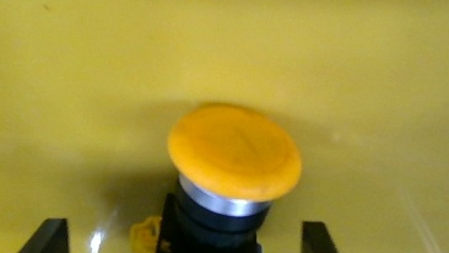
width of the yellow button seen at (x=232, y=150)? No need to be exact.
4 cm
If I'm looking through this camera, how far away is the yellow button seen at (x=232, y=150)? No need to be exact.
14 cm
